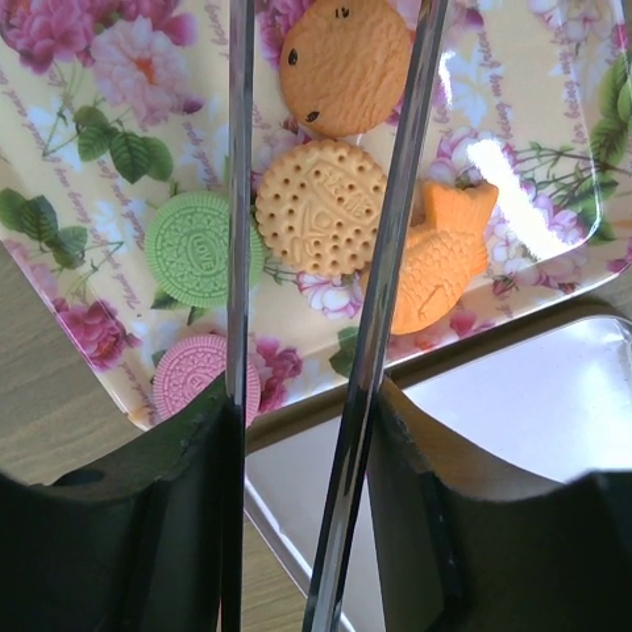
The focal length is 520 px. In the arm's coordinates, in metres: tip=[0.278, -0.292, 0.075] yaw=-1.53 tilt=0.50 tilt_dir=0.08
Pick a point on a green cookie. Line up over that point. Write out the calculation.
Green cookie: at (187, 237)
Spot straight below the gripper: (306, 308)
Gap right in the image ≈ -0.042 m
Gap up in the image ≈ 0.031 m
Image right, in the arm's axes = (cos(yaw), sin(yaw)) = (cos(-1.53), sin(-1.53)) = (0.041, -0.999)
Image up, in the arm's axes = (-sin(yaw), cos(yaw)) = (0.999, 0.041)
Move = gap right × image right + gap up × image up = -0.042 × (0.041, -0.999) + 0.031 × (0.999, 0.041) = (0.029, 0.043) m
New position = tip + move = (0.278, -0.292) + (0.029, 0.043) = (0.307, -0.249) m
Length of the move = √(0.029² + 0.043²) = 0.052 m
Lined up before moving (within 0.02 m)? 0.052 ≥ 0.02, so no
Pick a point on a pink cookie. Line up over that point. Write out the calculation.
Pink cookie: at (192, 362)
Spot straight below the gripper: (306, 308)
Gap right in the image ≈ -0.045 m
Gap up in the image ≈ -0.020 m
Image right, in the arm's axes = (cos(yaw), sin(yaw)) = (cos(-1.53), sin(-1.53)) = (0.041, -0.999)
Image up, in the arm's axes = (-sin(yaw), cos(yaw)) = (0.999, 0.041)
Move = gap right × image right + gap up × image up = -0.045 × (0.041, -0.999) + (-0.020) × (0.999, 0.041) = (-0.022, 0.044) m
New position = tip + move = (0.278, -0.292) + (-0.022, 0.044) = (0.256, -0.248) m
Length of the move = √((-0.022)² + 0.044²) = 0.049 m
Lined up before moving (within 0.02 m)? 0.049 ≥ 0.02, so no
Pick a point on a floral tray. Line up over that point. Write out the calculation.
Floral tray: at (73, 112)
Spot straight below the gripper: (306, 308)
Gap right in the image ≈ -0.079 m
Gap up in the image ≈ 0.073 m
Image right, in the arm's axes = (cos(yaw), sin(yaw)) = (cos(-1.53), sin(-1.53)) = (0.041, -0.999)
Image up, in the arm's axes = (-sin(yaw), cos(yaw)) = (0.999, 0.041)
Move = gap right × image right + gap up × image up = -0.079 × (0.041, -0.999) + 0.073 × (0.999, 0.041) = (0.070, 0.082) m
New position = tip + move = (0.278, -0.292) + (0.070, 0.082) = (0.348, -0.210) m
Length of the move = √(0.070² + 0.082²) = 0.108 m
Lined up before moving (within 0.02 m)? 0.108 ≥ 0.02, so no
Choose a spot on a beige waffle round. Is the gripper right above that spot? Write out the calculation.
Beige waffle round: at (321, 194)
Spot straight below the gripper: (306, 308)
Gap right in the image ≈ 0.007 m
Gap up in the image ≈ 0.047 m
Image right, in the arm's axes = (cos(yaw), sin(yaw)) = (cos(-1.53), sin(-1.53)) = (0.041, -0.999)
Image up, in the arm's axes = (-sin(yaw), cos(yaw)) = (0.999, 0.041)
Move = gap right × image right + gap up × image up = 0.007 × (0.041, -0.999) + 0.047 × (0.999, 0.041) = (0.047, -0.005) m
New position = tip + move = (0.278, -0.292) + (0.047, -0.005) = (0.325, -0.297) m
Length of the move = √(0.047² + (-0.005)²) = 0.047 m
Lined up (within 0.02 m)? 0.047 ≥ 0.02, so no
